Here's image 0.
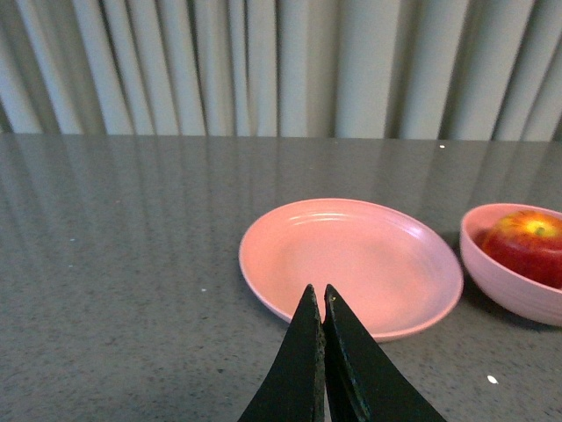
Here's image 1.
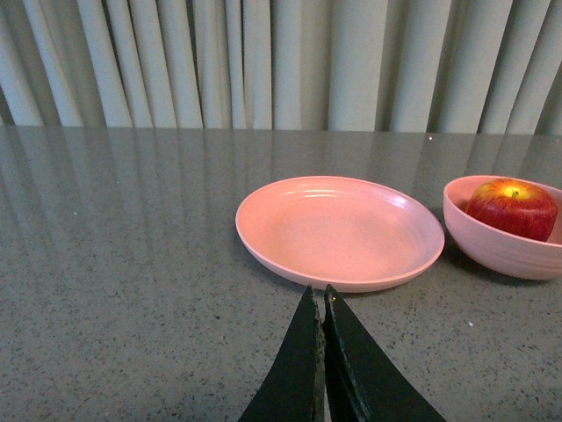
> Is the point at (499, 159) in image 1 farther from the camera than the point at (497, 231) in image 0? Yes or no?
yes
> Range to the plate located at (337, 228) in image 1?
roughly 0.364 m
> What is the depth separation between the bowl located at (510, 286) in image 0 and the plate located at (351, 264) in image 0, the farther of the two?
roughly 0.085 m
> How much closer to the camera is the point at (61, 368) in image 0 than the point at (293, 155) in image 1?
0.348 m
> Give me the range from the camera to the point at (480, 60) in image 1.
roughly 0.641 m
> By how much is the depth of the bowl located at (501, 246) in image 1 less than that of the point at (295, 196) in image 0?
0.208 m
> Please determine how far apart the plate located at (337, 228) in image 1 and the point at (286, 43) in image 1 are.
roughly 0.417 m
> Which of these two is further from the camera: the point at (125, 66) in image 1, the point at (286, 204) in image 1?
the point at (125, 66) in image 1
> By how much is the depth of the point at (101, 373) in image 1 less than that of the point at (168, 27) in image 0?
0.370 m
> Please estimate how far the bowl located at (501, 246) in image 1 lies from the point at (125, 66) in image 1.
roughly 0.666 m
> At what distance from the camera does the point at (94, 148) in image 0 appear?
roughly 0.625 m
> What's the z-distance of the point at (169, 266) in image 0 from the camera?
roughly 0.340 m
